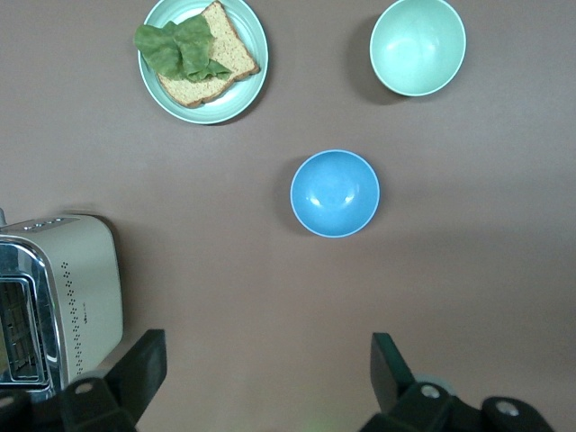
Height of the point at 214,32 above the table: 23 mm
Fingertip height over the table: 436 mm
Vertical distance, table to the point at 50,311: 176 mm
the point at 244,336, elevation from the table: 0 mm
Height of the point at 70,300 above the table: 146 mm
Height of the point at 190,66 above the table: 38 mm
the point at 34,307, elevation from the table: 171 mm
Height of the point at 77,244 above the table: 106 mm
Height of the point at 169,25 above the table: 16 mm
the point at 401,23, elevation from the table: 18 mm
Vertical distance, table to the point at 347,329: 0 mm
